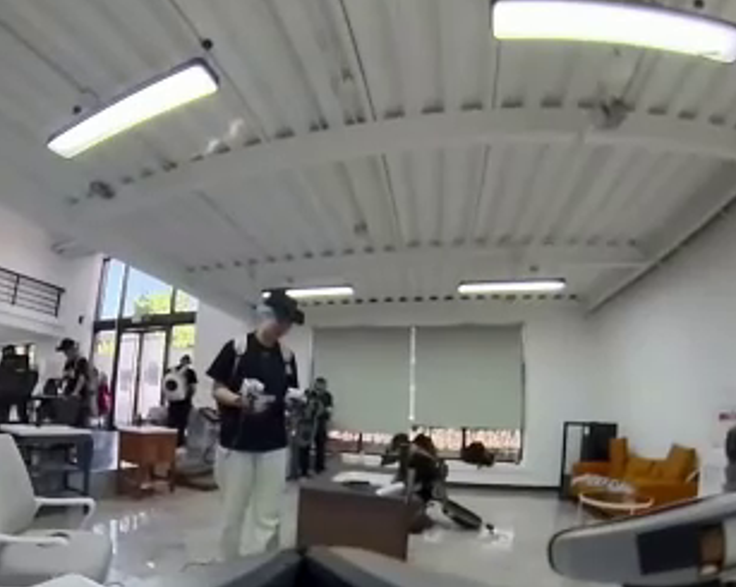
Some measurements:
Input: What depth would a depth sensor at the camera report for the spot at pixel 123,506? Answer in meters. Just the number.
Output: 2.42
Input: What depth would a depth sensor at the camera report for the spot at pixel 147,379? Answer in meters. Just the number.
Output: 4.07
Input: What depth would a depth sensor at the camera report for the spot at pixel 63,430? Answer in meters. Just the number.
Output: 2.22
